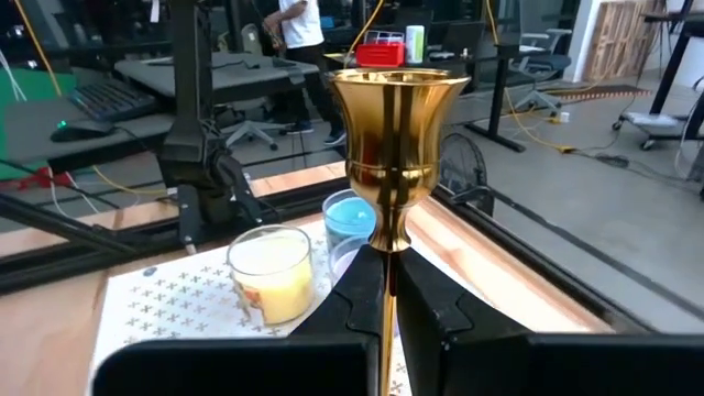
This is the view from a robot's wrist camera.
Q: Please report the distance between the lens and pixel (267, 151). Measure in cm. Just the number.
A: 303
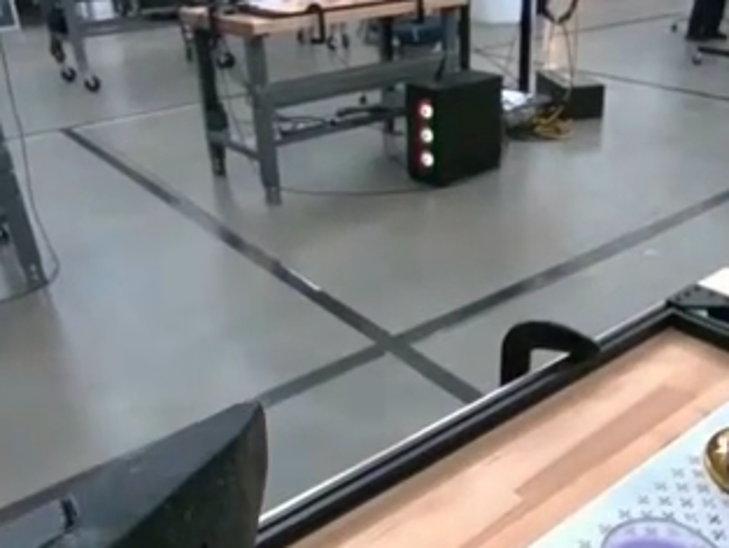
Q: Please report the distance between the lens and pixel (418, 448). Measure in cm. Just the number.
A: 66
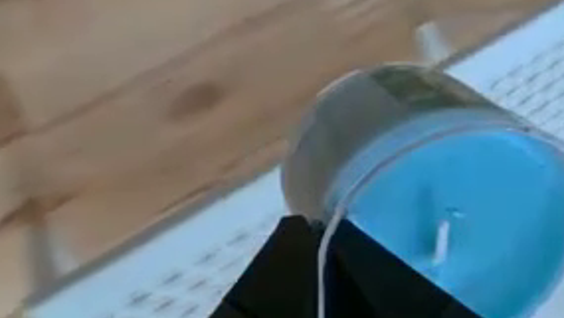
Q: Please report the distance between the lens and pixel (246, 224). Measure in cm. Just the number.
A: 27
